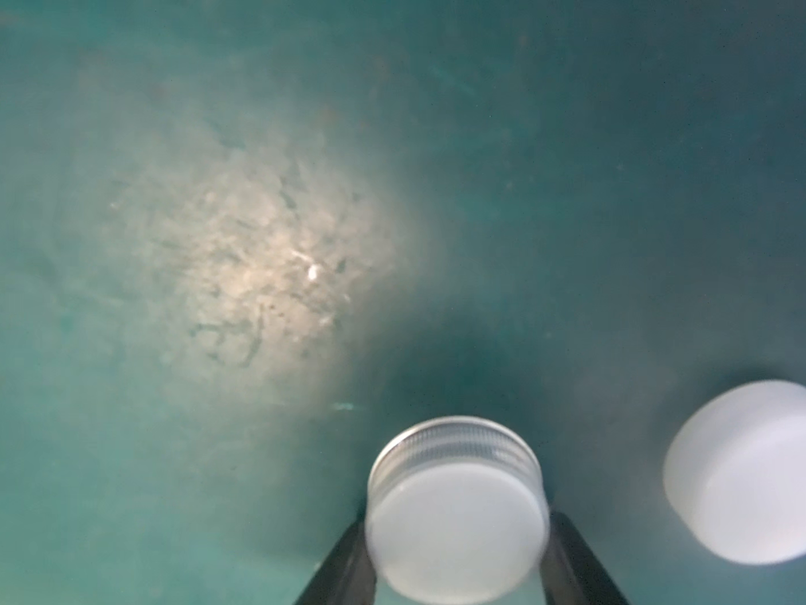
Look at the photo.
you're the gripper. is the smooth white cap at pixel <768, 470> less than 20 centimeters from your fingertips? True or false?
True
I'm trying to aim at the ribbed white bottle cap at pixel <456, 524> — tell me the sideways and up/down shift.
Right: 0.2 centimeters / up: 1.9 centimeters
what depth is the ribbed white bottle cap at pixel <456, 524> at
About 7.8 centimeters
